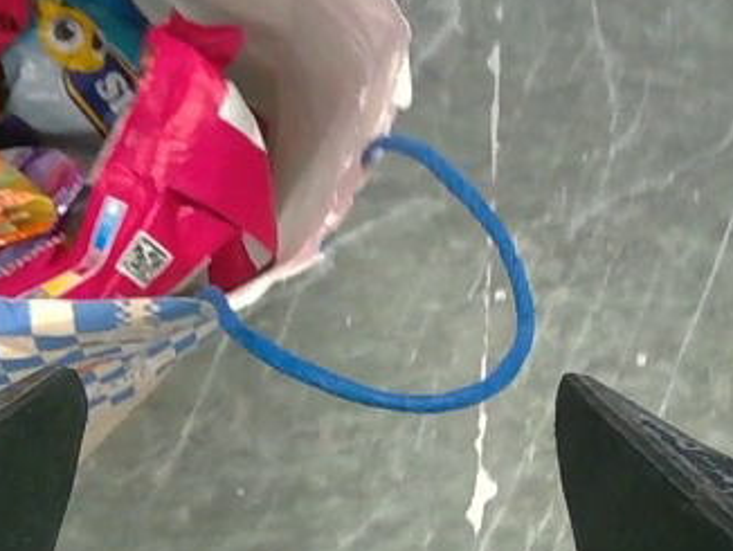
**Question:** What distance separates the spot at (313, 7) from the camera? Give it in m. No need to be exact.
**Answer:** It's roughly 0.34 meters from the lens.

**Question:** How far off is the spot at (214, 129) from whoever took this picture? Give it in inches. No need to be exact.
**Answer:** Roughly 12 inches from the viewpoint.

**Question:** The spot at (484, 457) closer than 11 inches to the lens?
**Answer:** Nope.

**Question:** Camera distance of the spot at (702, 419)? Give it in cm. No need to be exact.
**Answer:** Roughly 61 centimeters.

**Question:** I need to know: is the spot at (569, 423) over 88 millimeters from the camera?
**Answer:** Yep.

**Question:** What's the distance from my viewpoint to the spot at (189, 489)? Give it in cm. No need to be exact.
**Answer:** 50 centimeters or so.

